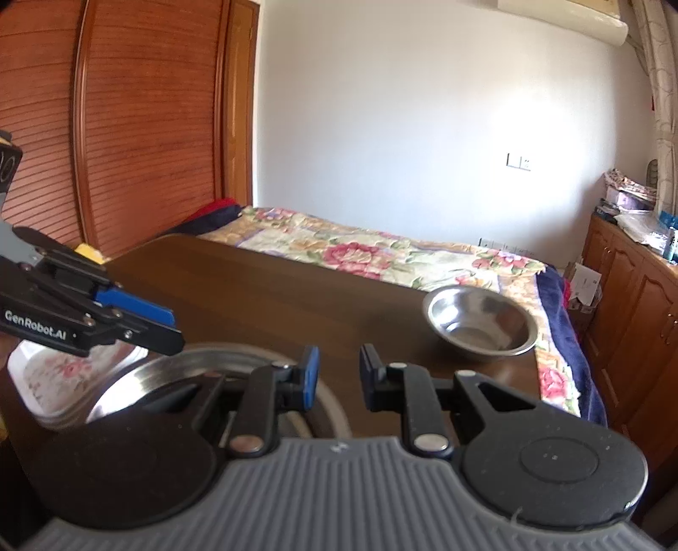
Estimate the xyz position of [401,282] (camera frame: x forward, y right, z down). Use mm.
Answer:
(1028, 195, 8)

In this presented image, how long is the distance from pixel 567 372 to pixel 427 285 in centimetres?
53.6

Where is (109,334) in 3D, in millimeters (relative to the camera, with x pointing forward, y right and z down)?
(132, -125, 29)

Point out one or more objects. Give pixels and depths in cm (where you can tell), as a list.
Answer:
- dark table (276, 305): 37.8 cm
- white floral plate (47, 373)
- large outer bowl (140, 377)

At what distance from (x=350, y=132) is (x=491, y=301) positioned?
1930 mm

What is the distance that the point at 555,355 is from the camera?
26.90 inches

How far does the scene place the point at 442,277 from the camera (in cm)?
107.0

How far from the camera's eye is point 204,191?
4.210ft

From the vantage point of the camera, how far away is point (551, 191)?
63.63 inches

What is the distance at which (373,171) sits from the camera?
2021 mm

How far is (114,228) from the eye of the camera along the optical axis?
2.899 ft

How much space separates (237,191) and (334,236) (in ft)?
4.092

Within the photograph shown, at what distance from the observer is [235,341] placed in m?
0.311

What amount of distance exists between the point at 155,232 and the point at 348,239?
810 millimetres

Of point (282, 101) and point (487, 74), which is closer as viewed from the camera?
point (487, 74)

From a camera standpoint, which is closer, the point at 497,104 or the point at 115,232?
the point at 115,232

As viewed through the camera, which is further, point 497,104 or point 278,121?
point 278,121

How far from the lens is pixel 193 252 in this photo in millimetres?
509
